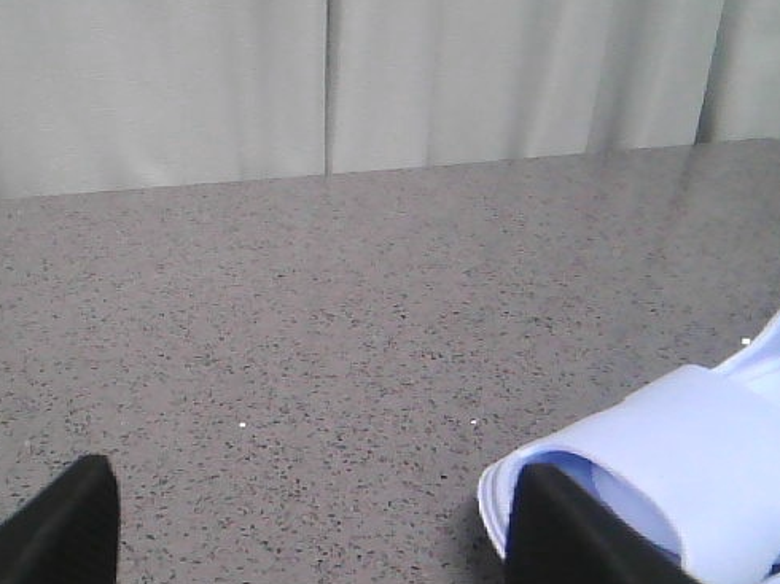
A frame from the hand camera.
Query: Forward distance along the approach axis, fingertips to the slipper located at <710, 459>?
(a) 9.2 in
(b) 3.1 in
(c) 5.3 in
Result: c
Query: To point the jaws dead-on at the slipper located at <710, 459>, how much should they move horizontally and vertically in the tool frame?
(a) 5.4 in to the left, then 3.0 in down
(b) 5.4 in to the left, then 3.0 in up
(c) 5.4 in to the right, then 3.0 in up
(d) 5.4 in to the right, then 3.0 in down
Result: d
